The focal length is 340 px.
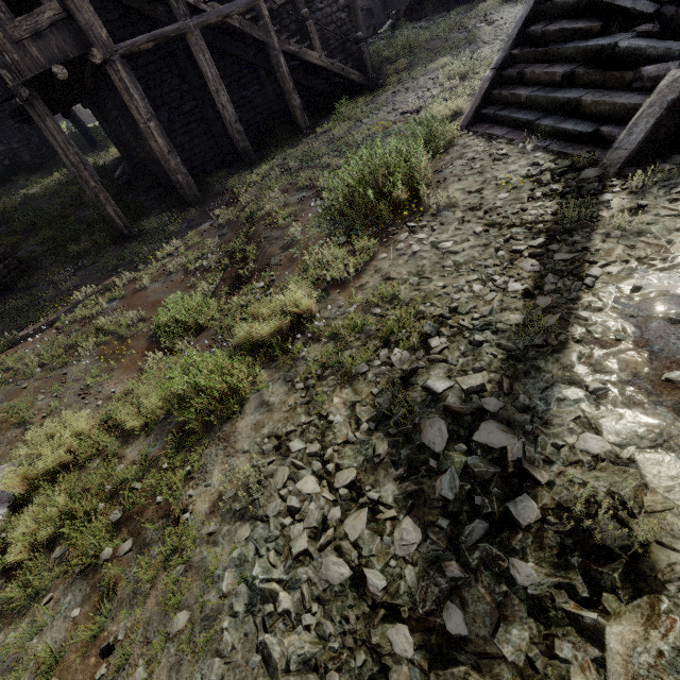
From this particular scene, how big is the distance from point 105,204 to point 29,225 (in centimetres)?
738

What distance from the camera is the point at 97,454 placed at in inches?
152

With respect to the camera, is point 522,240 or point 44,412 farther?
point 44,412

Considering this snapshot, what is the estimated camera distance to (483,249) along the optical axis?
3840 millimetres

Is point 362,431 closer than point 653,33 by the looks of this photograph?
Yes

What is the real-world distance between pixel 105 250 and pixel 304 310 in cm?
912

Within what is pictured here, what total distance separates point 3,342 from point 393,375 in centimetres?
849

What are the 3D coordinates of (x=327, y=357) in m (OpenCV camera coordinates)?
(-0.12, 0.18, 3.44)

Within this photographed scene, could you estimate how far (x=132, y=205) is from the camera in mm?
11461

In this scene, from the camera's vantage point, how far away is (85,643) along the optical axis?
2.30 m

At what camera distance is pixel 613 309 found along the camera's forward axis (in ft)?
8.85

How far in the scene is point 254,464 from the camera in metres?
2.84

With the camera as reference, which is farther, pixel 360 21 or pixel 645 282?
pixel 360 21

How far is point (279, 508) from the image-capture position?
2484 mm

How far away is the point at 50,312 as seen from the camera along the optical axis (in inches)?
320

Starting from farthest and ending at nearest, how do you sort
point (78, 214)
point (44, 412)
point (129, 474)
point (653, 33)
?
1. point (78, 214)
2. point (44, 412)
3. point (653, 33)
4. point (129, 474)

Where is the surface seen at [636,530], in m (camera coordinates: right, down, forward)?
(1.51, 0.97, 1.73)

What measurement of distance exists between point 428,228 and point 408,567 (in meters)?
3.93

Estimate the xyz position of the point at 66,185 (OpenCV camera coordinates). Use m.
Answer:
(-12.95, -7.32, 16.09)

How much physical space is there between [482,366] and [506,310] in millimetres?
700

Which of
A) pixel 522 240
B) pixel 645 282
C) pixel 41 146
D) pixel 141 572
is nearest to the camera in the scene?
pixel 141 572

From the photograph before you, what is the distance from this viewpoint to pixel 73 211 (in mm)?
14078

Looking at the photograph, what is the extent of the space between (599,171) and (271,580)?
5381mm
